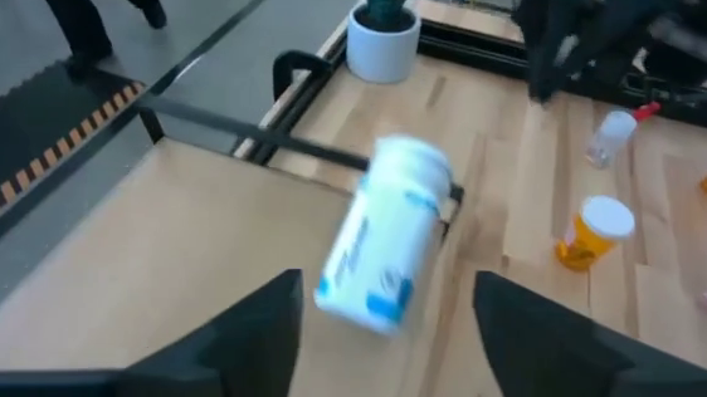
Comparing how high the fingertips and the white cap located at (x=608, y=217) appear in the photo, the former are lower.
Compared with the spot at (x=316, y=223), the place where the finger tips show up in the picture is lower.
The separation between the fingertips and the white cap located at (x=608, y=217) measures 33.0 cm.
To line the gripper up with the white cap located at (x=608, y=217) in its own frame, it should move 21.5 cm right and 6.9 cm down.
